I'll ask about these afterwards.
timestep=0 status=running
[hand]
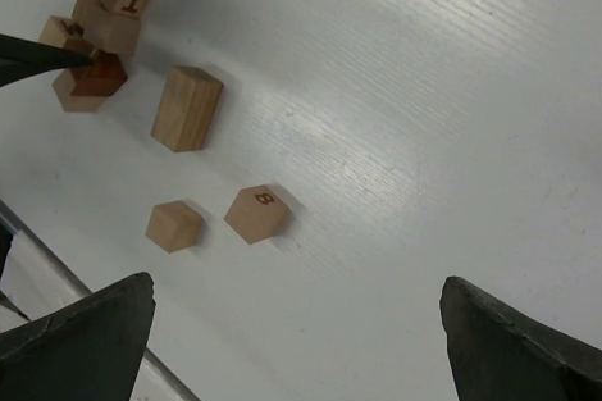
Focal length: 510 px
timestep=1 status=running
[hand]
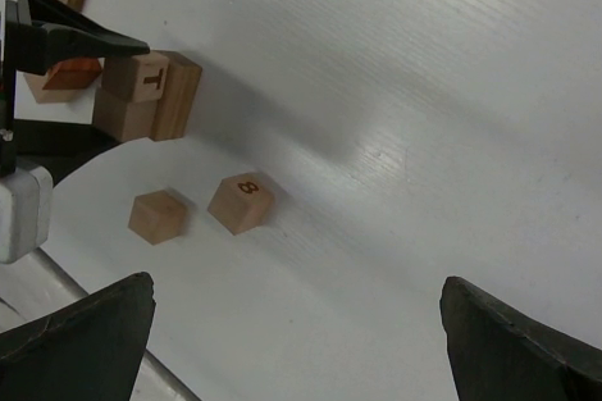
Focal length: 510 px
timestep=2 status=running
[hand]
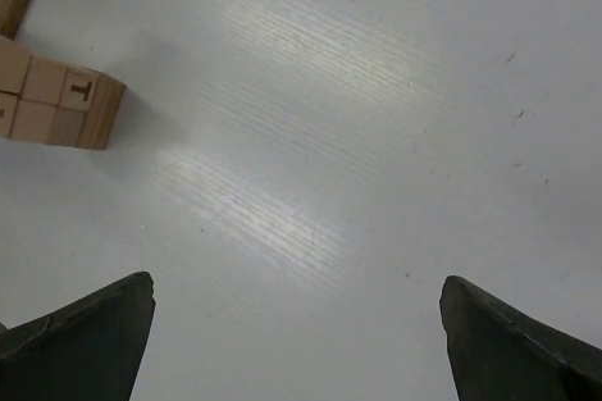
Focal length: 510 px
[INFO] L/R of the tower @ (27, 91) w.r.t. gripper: left
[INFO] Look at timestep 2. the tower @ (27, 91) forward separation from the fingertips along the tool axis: 20.0 cm
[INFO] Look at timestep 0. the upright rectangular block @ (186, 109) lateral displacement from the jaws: left: 9.1 cm
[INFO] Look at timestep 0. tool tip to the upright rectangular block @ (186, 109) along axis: 22.1 cm
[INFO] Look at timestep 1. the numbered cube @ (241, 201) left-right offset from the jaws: left: 4.6 cm
